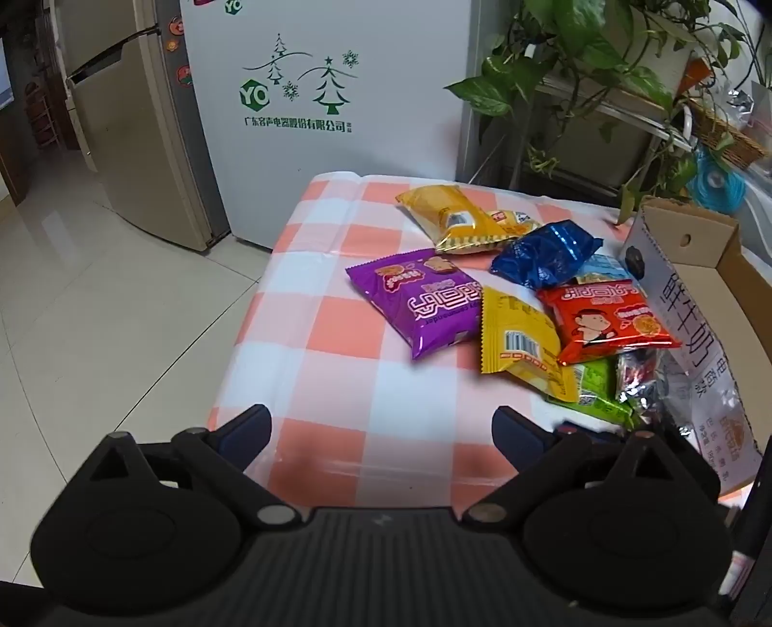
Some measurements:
Verify: width of the purple-white pack at <424, 297> > 4.4 cm? Reply YES or NO.
YES
What's the range from the camera to the purple-white pack at <424, 297>? Answer in centimetres. Digits only.
24.7
What is the depth value of the red snack pack at <601, 319>? Answer in centimetres. Digits only.
22.2
